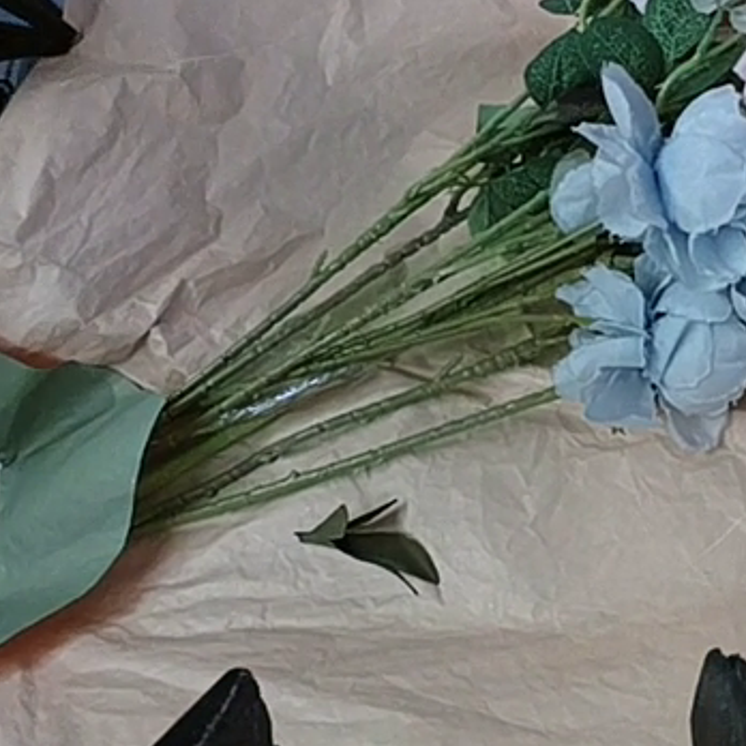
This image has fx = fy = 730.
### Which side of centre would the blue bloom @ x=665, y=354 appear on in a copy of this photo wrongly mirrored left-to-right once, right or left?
left

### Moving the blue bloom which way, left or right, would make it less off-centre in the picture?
left

